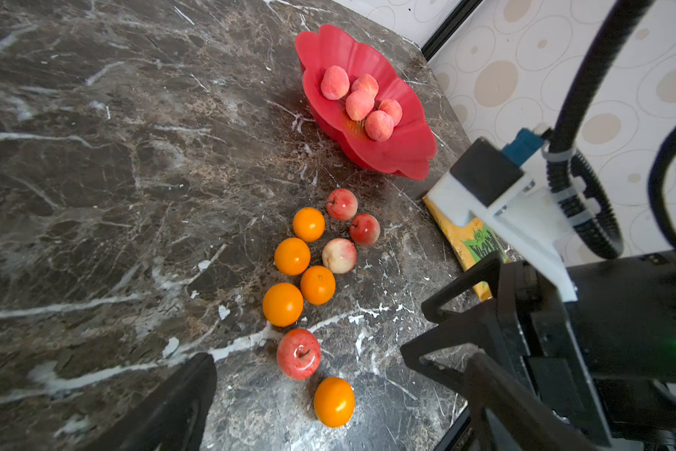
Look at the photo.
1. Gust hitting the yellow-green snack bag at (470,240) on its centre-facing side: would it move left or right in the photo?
right
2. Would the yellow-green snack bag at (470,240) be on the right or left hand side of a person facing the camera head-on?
left
